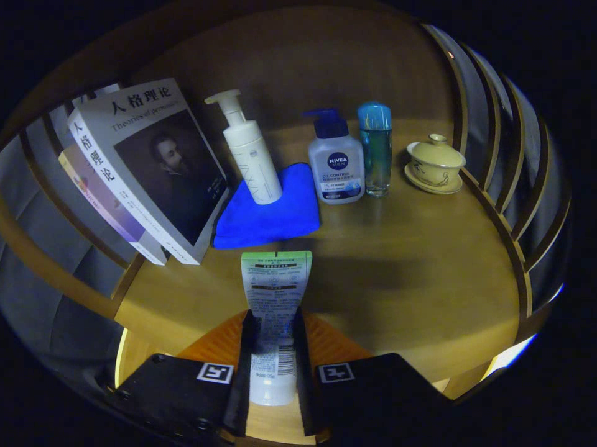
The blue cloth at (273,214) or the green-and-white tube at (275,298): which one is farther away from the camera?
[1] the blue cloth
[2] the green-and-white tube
[1] the blue cloth
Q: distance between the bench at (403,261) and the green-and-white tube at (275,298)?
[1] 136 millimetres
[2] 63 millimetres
[1] 136 millimetres
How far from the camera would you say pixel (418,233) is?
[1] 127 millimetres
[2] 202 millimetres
[2] 202 millimetres
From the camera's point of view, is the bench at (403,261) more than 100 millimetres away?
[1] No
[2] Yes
[2] Yes
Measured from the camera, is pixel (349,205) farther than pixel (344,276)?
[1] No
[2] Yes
[2] Yes
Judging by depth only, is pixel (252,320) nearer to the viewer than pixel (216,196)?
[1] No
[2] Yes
[2] Yes
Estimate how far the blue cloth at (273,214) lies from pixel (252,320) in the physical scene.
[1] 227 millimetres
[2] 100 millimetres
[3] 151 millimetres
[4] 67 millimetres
[3] 151 millimetres
